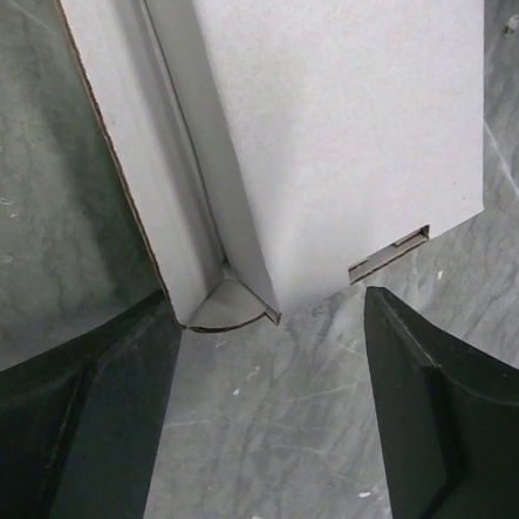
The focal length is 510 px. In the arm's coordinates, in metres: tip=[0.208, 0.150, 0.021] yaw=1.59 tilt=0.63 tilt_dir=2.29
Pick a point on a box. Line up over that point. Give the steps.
Box: at (284, 70)
Spot straight below the gripper: (246, 271)
Error right in the picture ≈ -0.003 m
Error up in the picture ≈ 0.067 m
Picture right, in the arm's axes = (cos(yaw), sin(yaw)) = (cos(1.59), sin(1.59)) = (-0.019, 1.000)
Picture up, in the arm's axes = (-sin(yaw), cos(yaw)) = (-1.000, -0.019)
Move = error right * picture right + error up * picture up = -0.003 * (-0.019, 1.000) + 0.067 * (-1.000, -0.019) = (-0.067, -0.004) m
Goal = tip + move = (0.208, 0.150) + (-0.067, -0.004) = (0.141, 0.146) m
Distance to move = sqrt((-0.067)^2 + (-0.004)^2) = 0.067 m
Lined up before moving (within 0.02 m)? 0.067 >= 0.02, so no
